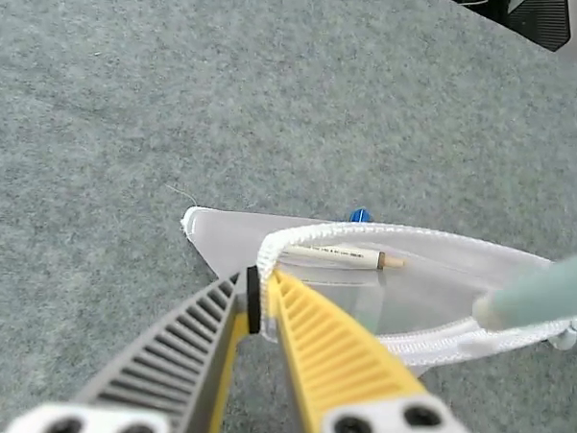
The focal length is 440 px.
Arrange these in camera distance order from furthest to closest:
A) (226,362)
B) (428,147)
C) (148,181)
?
(428,147), (148,181), (226,362)

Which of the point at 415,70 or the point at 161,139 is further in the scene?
the point at 415,70

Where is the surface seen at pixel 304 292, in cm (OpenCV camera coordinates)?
(0.5, 2.2, 12.5)

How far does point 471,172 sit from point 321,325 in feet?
1.11

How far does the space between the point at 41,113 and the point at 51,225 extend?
0.264ft

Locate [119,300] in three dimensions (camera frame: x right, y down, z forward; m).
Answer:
(-0.110, 0.054, 0.283)

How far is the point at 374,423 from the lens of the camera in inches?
2.91

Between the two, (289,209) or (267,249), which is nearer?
(267,249)

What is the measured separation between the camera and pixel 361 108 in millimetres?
384

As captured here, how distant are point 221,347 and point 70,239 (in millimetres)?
219

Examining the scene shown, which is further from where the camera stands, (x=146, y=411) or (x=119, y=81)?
(x=119, y=81)

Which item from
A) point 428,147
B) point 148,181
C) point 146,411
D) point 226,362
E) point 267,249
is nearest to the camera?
point 146,411

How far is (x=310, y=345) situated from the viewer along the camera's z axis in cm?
10.3

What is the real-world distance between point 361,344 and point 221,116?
272mm

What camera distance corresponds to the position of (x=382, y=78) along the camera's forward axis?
0.40 metres

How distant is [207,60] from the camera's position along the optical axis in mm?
350

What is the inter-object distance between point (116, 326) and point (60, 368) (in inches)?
1.50

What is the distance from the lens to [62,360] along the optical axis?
10.41 inches

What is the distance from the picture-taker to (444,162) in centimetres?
39.5

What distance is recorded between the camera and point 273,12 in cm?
38.3

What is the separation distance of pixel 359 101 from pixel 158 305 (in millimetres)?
239

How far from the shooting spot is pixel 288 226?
1.091ft

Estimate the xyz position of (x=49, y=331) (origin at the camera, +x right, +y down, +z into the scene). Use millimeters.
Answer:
(-146, 71, 266)
